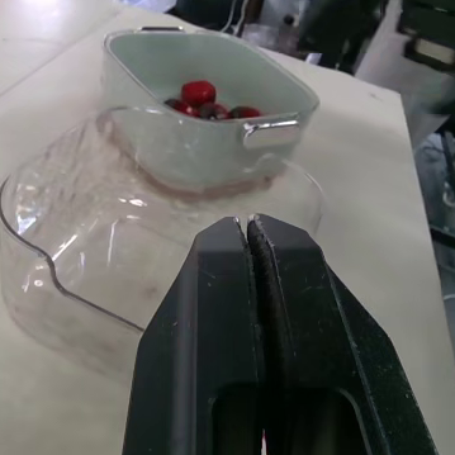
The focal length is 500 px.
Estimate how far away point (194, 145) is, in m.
0.324
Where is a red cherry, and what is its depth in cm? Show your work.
Location: (195, 93)
Edge pixels: (181, 93), (216, 93)
Size in the image = 216 - 181 = 35 px
True size ≈ 2.9 cm
Distance from the camera = focal length · true size / size in the image = 500 · 2.9 / 35 = 41.4 cm
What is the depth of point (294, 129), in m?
0.337
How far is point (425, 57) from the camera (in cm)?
24.7
